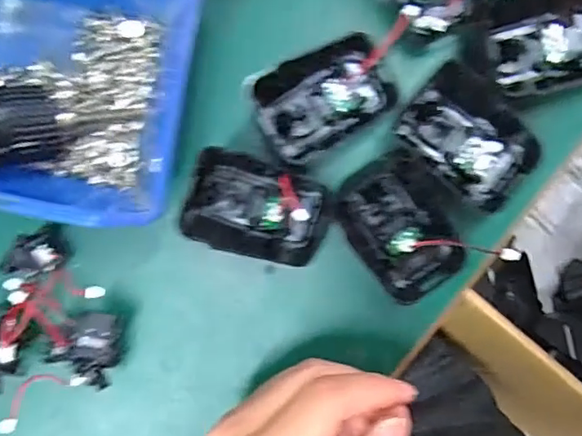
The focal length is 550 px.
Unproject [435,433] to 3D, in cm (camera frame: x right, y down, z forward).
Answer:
(10.1, 15.0, 38.0)

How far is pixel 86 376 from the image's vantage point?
0.896ft

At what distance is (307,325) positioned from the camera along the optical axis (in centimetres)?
28.6

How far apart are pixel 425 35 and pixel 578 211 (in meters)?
0.48

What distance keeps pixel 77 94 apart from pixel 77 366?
0.13 meters

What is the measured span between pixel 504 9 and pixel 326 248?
14.4 centimetres

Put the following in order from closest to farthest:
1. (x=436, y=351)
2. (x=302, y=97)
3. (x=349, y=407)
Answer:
(x=349, y=407), (x=302, y=97), (x=436, y=351)

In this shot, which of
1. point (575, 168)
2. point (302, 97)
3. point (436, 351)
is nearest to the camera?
point (302, 97)

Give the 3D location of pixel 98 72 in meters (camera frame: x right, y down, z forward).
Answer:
(-0.095, -0.072, 0.276)

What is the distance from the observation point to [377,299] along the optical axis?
0.28 meters

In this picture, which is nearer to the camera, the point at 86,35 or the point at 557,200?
the point at 86,35

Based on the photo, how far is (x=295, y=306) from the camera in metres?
0.29

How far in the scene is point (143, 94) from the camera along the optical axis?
0.900ft

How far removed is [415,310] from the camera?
275 millimetres

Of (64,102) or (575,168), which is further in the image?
(575,168)

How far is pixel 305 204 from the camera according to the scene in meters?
0.28

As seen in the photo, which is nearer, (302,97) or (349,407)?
(349,407)

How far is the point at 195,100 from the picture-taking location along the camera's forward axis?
27.8 cm

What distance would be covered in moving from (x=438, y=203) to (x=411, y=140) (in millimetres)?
34

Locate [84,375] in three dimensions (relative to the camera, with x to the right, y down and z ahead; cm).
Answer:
(-10.0, 7.7, 27.2)

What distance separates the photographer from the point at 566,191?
0.64 meters

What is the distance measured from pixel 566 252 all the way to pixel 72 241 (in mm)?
575
